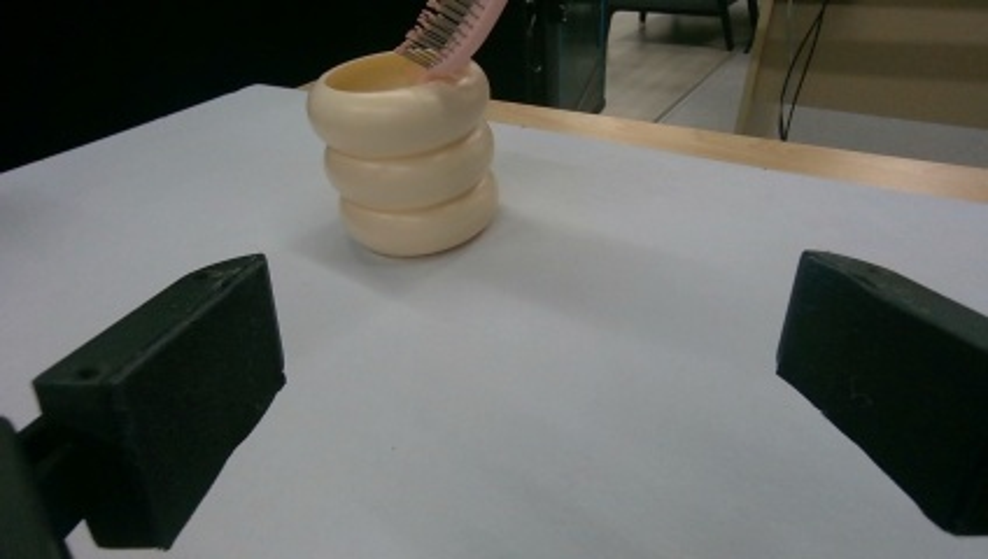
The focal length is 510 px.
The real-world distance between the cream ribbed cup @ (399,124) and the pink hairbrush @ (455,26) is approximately 2.1 inches.
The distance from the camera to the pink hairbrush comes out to 9.6 inches.
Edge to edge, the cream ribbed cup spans 3.8 inches.
